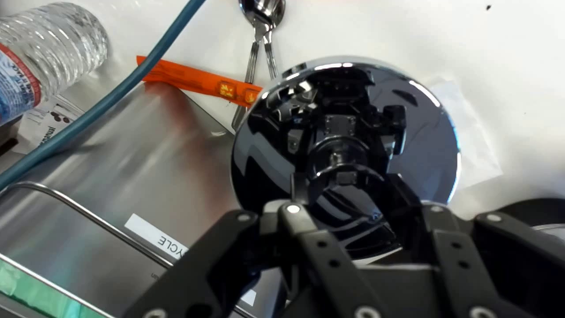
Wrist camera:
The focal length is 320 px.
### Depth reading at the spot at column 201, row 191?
29.4 centimetres

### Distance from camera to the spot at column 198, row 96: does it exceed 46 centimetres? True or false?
false

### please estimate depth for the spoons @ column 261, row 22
26.9 centimetres

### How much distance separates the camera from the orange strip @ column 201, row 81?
32.2 centimetres

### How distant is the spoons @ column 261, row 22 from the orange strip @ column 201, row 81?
9.0 centimetres

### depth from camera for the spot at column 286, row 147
18.5 centimetres

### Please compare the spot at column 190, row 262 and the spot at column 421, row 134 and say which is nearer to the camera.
the spot at column 190, row 262

